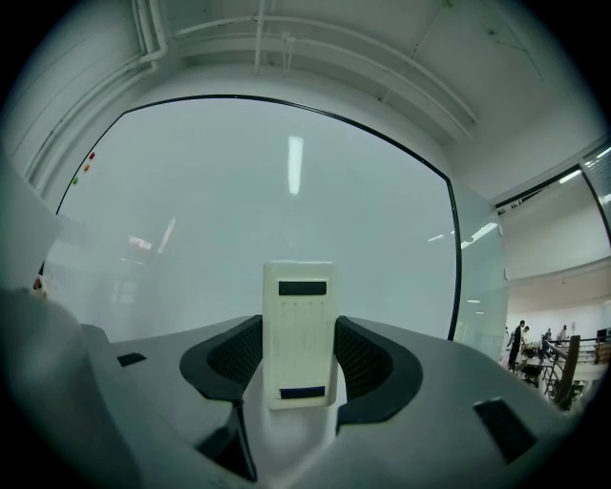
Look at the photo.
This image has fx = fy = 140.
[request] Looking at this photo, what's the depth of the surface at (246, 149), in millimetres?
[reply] 192 mm
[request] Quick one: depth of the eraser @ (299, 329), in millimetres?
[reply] 84 mm
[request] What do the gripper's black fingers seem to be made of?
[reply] Rubber or flexible plastic
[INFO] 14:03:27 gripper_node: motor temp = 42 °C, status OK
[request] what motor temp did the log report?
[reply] 42 °C
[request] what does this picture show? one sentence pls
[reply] A fisheye view of a gripper holding a pale block with dark strips up in front of a big whiteboard in an indoor space.
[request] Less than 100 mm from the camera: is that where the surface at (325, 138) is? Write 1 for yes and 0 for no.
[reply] 0
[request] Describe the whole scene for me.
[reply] A gripper with black ridged fingers is holding a pale rectangular block with two dark strips on it, in front of a large whiteboard. Pipes run along the white ceiling, and lights reflect off the board. Off to the right there's an open area with what look like people and equipment in the background.
